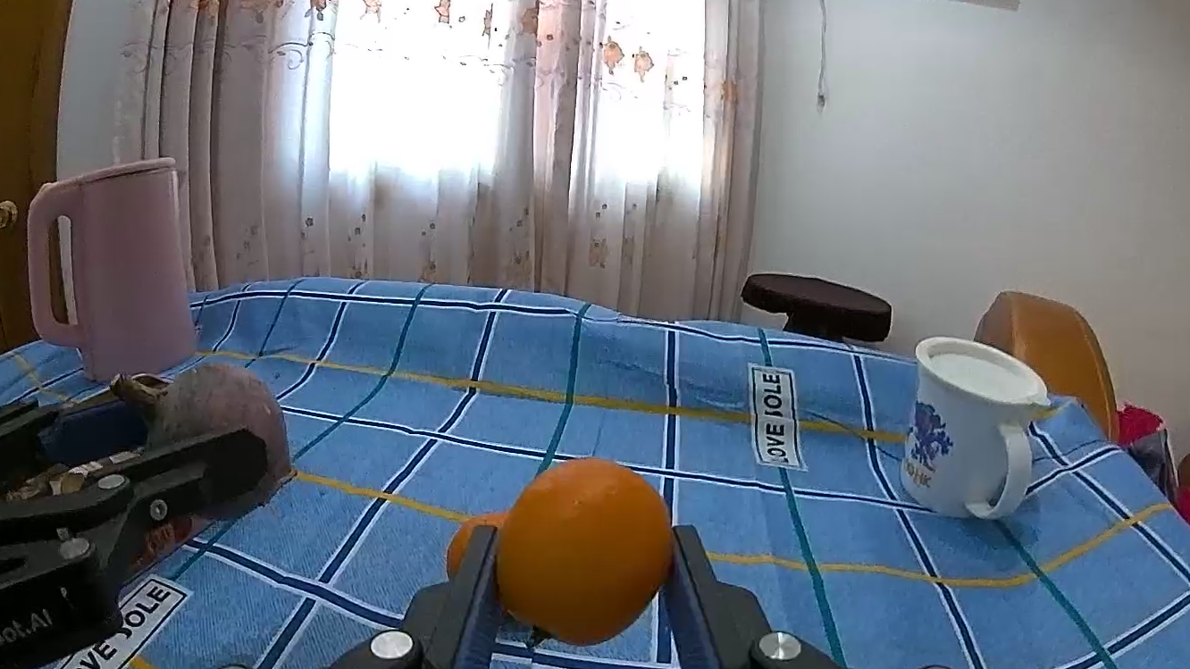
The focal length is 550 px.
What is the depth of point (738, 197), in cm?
226.7
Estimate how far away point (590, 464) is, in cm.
11.4
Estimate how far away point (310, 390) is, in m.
0.417
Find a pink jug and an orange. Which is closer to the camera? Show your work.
Pink jug: at (129, 273), depth ≈ 38.8 cm
Orange: at (585, 539), depth ≈ 10.0 cm
Depths: 10.0 < 38.8
Closer to the camera: orange
